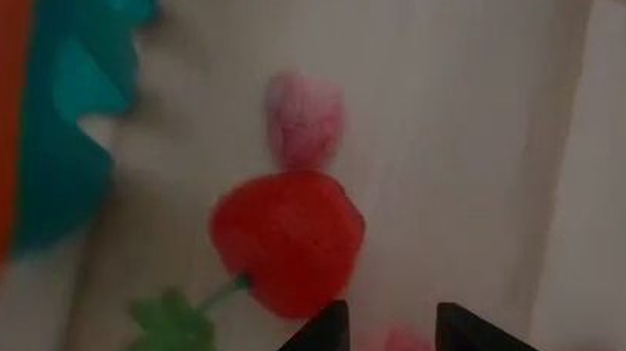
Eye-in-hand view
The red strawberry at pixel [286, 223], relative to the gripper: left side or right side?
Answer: left
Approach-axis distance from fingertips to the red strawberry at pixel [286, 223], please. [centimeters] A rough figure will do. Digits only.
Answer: 2
